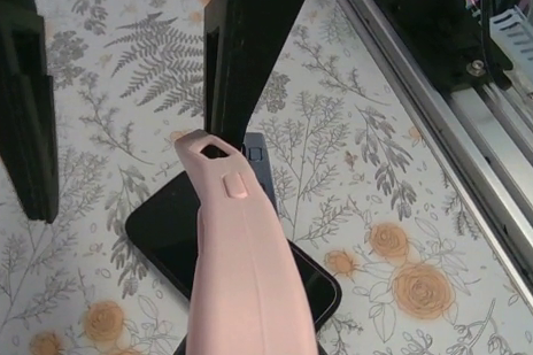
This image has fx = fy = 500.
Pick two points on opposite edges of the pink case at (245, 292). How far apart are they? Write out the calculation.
Actual size ≈ 1.6 cm
Endpoints: (192, 294), (304, 290)
Apparent size = √((304 - 192)² + (294 - 290)²) = 112 px
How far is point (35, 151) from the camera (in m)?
0.146
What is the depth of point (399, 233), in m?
0.355
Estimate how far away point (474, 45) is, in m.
0.437
